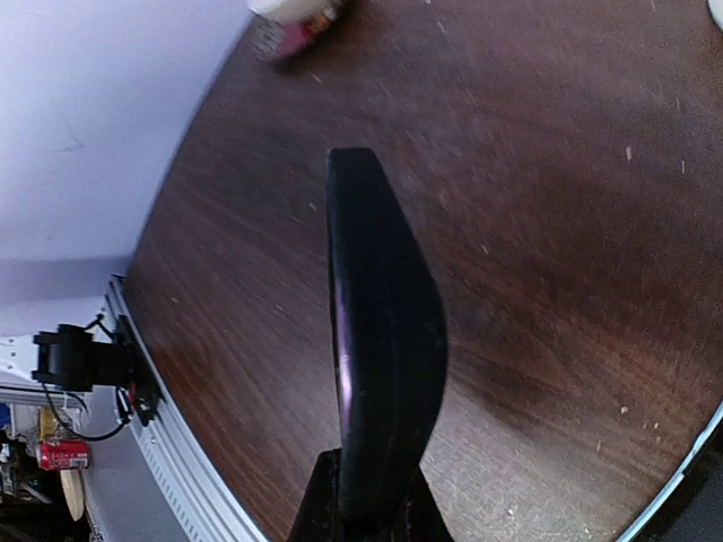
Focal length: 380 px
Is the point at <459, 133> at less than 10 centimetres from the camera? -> No.
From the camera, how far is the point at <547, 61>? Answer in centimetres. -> About 23.2 centimetres.
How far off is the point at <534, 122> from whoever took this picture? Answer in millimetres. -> About 231 millimetres.
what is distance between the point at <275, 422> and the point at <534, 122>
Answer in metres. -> About 0.312 metres.
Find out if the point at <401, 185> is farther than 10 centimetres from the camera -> Yes.
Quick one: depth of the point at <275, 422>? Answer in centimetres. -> About 30.7 centimetres.
